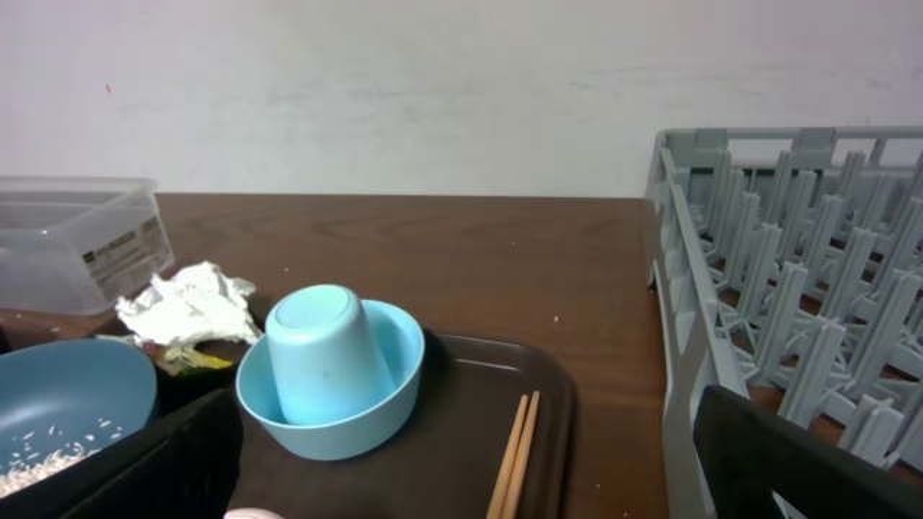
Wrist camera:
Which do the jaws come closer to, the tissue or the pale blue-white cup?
The pale blue-white cup
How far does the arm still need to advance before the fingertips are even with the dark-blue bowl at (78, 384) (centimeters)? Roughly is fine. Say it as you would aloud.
Twenty centimetres
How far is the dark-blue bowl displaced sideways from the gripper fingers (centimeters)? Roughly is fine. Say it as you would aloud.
Twenty-eight centimetres to the left
